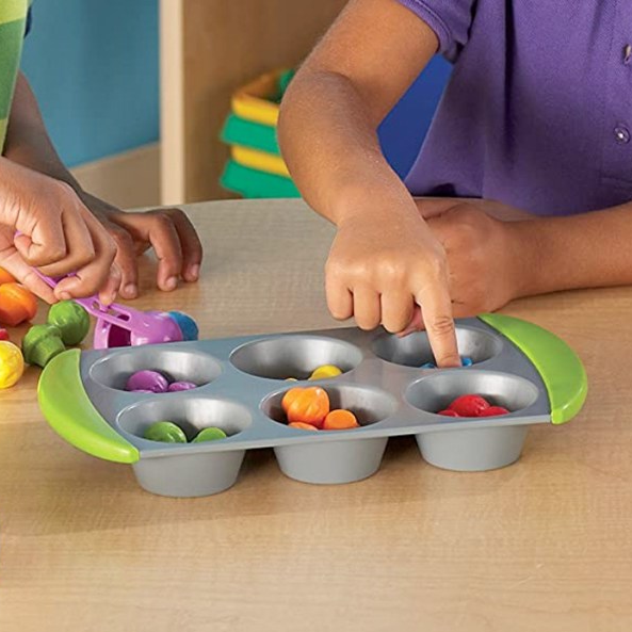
The camera's distance to the purple plastic toy seen at (126, 324) comes out to 1159 mm.
From where the picture was taken, pixel (109, 424) is about 1019 mm away.
The camera sees pixel (411, 289) at a depth of 1085 mm.
The estimated distance from the purple plastic toy seen at (126, 324) to pixel (109, 424) is 147 mm.
Pixel (476, 468) lies at roughly 1027 mm from the camera.
Looking through the camera, pixel (14, 132) is about 1450 mm away.
